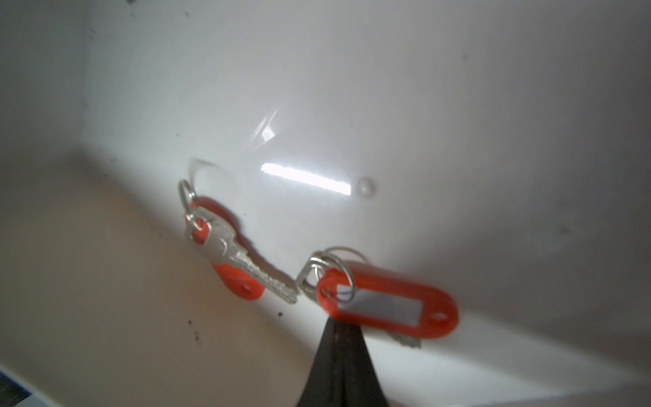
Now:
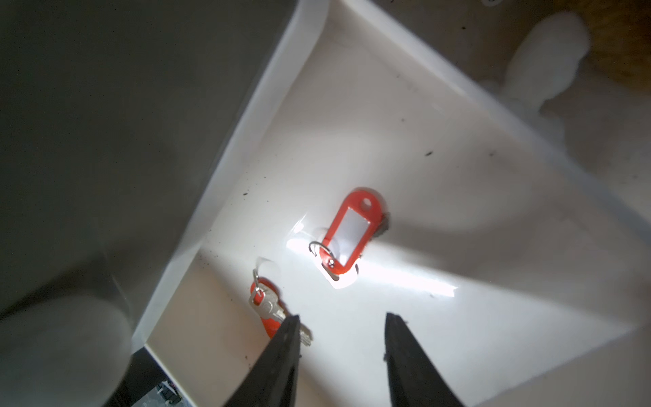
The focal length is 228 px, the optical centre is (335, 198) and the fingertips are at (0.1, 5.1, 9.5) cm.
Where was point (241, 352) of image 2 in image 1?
[185, 314]
